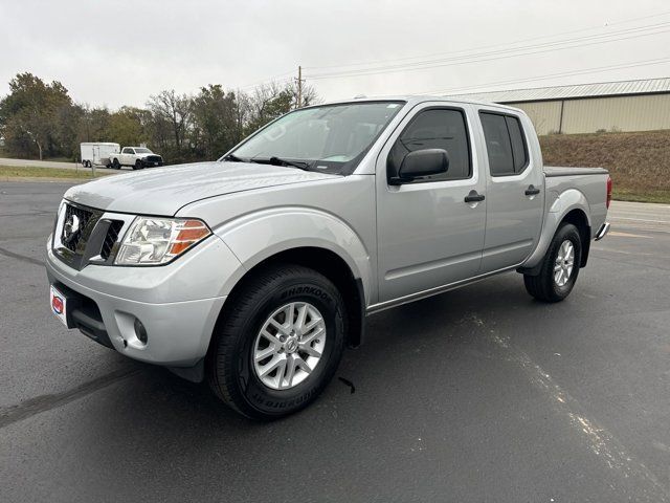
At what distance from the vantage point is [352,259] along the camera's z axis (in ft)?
9.93

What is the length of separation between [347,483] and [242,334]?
0.87 metres

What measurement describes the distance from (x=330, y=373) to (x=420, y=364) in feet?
2.98

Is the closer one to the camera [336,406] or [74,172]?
[336,406]

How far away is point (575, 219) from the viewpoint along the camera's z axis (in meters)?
5.26

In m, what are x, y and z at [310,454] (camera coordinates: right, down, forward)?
(-0.13, 1.04, 2.59)

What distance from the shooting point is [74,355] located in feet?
12.1

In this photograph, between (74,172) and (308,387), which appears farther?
(74,172)

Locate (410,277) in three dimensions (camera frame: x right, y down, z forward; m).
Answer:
(0.53, 0.18, 3.48)

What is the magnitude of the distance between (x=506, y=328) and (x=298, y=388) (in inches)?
92.4

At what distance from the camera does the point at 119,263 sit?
245 centimetres

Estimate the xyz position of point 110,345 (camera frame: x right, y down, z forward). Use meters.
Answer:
(-1.14, 0.47, 2.54)

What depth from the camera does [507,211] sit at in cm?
413

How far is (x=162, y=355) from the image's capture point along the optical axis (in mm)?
2395

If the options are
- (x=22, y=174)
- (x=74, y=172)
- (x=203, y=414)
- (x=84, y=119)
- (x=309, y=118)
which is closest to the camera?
(x=203, y=414)

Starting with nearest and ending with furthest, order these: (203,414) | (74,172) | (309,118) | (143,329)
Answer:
(143,329), (203,414), (309,118), (74,172)

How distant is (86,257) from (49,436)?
0.99 metres

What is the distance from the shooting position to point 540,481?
2.39 metres

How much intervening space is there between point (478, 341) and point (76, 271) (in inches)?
120

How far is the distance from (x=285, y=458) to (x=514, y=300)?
3587mm

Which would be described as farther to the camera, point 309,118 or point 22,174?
point 22,174

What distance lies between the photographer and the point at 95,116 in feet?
200

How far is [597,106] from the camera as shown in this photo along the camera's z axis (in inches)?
1805
